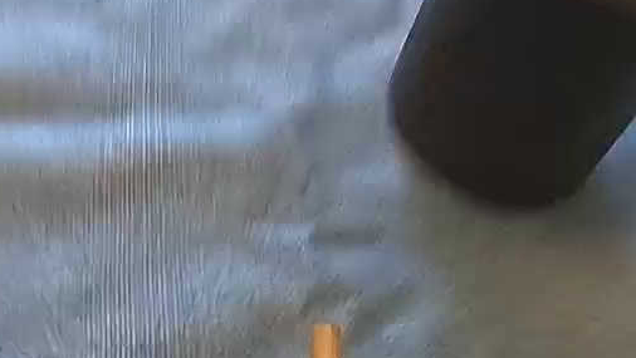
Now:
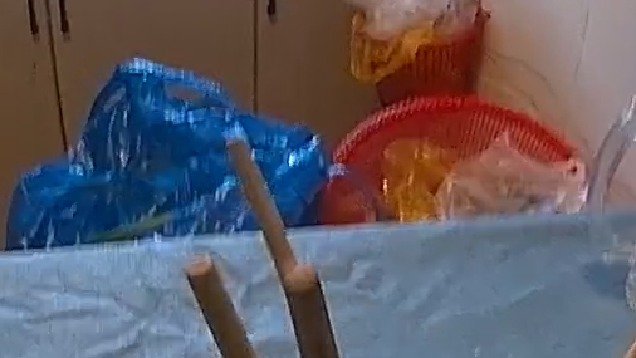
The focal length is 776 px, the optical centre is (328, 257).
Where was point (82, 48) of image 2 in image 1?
out of view
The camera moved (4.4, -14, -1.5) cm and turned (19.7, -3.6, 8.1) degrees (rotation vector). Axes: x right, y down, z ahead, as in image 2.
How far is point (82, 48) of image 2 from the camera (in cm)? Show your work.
Match in image 1: out of view, so can't triangulate
Depth by eye ~ 128.9 cm
